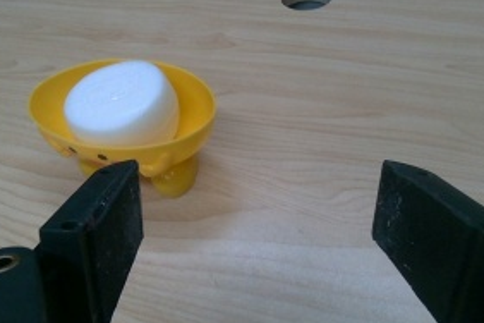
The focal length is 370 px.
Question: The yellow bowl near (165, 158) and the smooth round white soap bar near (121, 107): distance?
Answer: Roughly 3.9 cm.

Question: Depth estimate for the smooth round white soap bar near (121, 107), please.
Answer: Looks like 20.8 cm.

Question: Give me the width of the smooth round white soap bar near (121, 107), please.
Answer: I'd put it at 6.5 cm.

